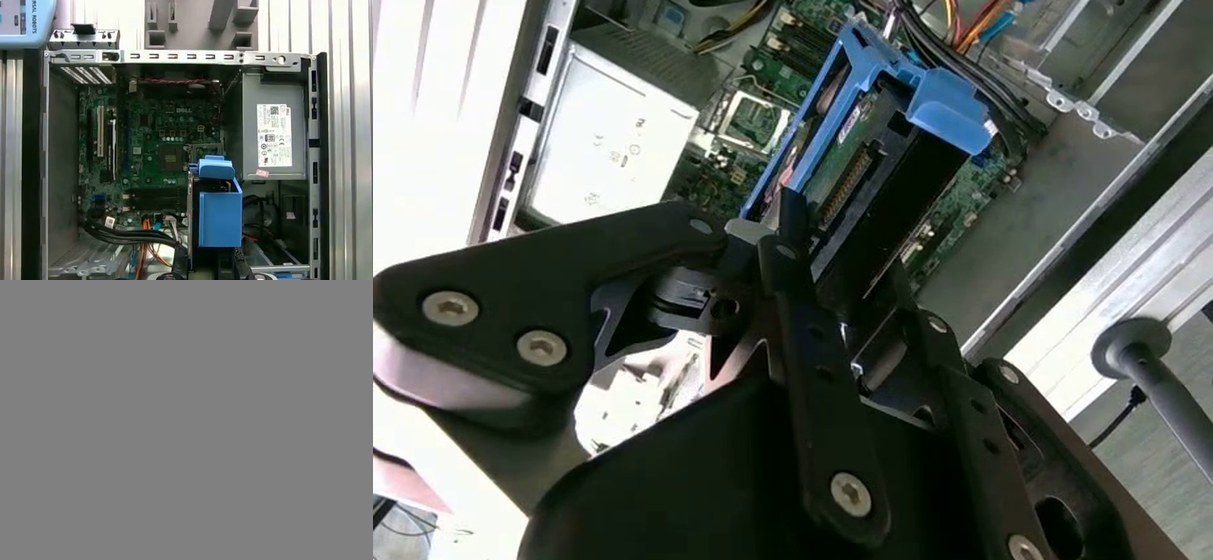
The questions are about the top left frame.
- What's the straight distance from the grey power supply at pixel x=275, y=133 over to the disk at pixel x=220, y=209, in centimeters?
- 23.2 centimeters
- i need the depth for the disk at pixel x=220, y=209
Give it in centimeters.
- 12.2 centimeters
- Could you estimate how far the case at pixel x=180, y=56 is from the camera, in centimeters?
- 31.9 centimeters
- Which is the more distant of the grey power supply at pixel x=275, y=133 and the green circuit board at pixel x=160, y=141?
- The green circuit board
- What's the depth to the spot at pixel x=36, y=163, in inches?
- 12.1 inches
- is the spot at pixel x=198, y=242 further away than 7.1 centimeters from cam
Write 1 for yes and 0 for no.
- 1
